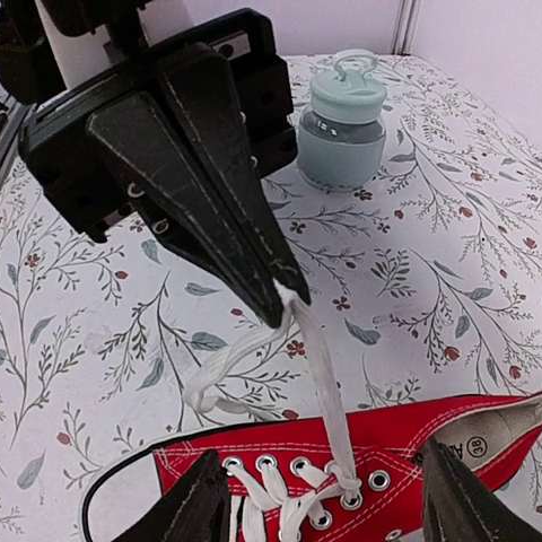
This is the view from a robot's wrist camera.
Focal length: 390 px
If the red shoe at (492, 431) were moved to exactly where the pale teal jar at (342, 132) is, would it look smaller in the photo?
yes

If the pale teal jar at (342, 132) and the red shoe at (492, 431) exchange spots in this image, where does the red shoe at (492, 431) sit relative to the pale teal jar at (342, 132), right or left?
left

Switching this landscape shot to portrait by rotating it 90 degrees to the right, is the pale teal jar at (342, 132) below or above the red shoe at (492, 431)?
above

Would it be accurate to say the red shoe at (492, 431) is farther from the camera than the pale teal jar at (342, 132)?
no

